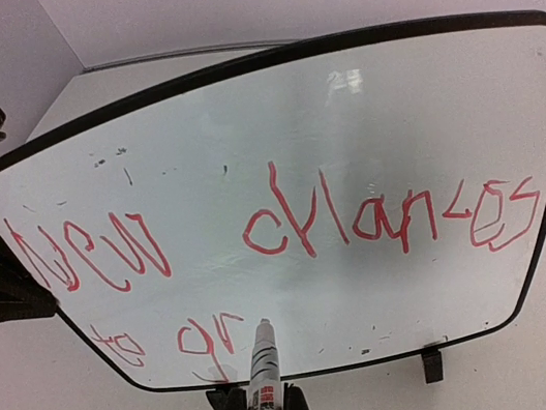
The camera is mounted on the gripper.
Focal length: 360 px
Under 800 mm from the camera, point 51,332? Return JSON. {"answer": true}
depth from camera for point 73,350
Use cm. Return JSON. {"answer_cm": 30.9}
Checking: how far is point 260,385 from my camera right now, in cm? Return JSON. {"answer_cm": 8.9}
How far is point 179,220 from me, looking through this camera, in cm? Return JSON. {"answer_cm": 15.3}
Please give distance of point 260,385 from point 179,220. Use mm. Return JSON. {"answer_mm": 86}
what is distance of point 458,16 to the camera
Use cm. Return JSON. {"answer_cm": 10.3}
